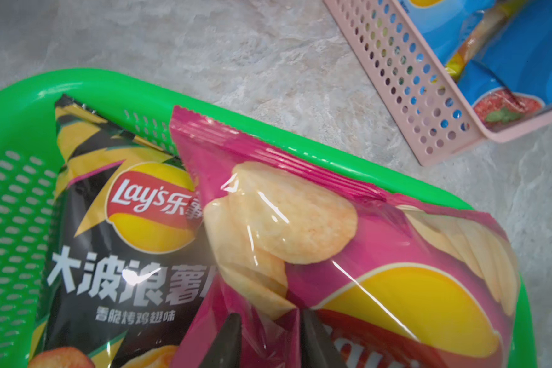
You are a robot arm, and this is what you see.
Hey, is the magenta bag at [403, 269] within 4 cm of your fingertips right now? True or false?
False.

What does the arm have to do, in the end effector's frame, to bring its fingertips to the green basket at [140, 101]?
9.4 cm left; 7.9 cm up; 10.0 cm forward.

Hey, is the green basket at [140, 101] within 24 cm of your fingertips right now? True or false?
True.

